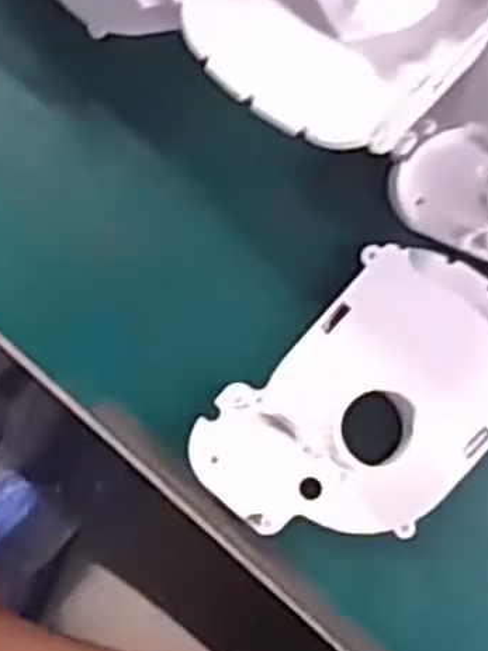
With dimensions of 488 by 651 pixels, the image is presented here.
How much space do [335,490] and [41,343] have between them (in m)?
0.105

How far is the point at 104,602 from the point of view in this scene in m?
0.483

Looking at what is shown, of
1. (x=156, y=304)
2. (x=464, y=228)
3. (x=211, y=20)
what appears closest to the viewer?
(x=211, y=20)

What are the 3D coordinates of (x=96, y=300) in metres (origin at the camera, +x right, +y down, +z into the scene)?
(-0.048, -0.008, 0.332)

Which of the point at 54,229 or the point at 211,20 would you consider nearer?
the point at 211,20

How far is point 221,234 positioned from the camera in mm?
332

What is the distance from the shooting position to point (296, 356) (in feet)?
1.057

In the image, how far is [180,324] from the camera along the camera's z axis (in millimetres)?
333

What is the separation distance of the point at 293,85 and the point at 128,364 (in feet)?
0.374

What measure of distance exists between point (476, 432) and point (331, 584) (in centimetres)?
6.7

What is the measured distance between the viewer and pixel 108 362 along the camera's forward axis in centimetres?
33.1

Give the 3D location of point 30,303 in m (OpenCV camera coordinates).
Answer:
(-0.069, -0.007, 0.328)

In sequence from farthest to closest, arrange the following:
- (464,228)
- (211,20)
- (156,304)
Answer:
(156,304), (464,228), (211,20)

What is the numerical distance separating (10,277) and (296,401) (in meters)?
0.099

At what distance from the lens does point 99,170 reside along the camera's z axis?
0.331 meters

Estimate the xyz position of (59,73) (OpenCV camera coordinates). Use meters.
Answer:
(-0.059, -0.079, 0.329)

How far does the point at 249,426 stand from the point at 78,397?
0.057 m

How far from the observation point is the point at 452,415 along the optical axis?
322 millimetres

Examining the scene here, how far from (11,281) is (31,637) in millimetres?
130

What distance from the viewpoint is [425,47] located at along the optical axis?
0.897 feet

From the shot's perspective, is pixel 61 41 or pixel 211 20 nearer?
pixel 211 20

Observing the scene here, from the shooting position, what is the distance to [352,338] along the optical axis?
0.323 metres
